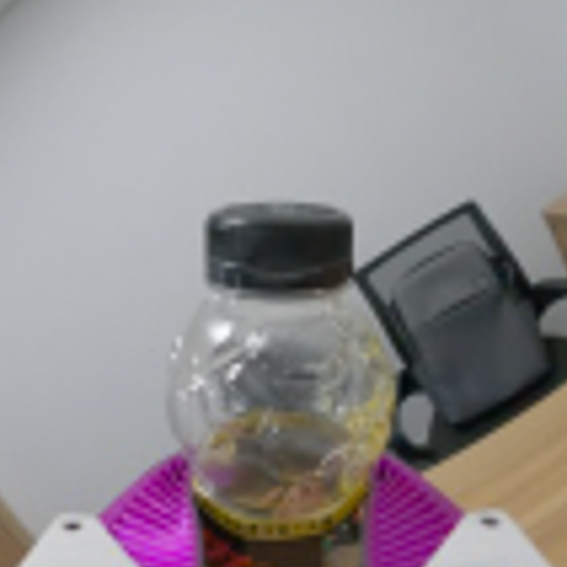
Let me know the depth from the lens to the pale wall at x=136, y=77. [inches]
approximately 62.2 inches
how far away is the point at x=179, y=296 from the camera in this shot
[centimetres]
approximately 170.0 centimetres
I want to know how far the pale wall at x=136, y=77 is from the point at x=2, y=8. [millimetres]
approximately 846 millimetres
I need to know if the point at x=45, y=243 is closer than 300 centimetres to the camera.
yes
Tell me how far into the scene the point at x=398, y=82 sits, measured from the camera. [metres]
approximately 1.513 metres
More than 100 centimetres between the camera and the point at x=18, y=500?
yes
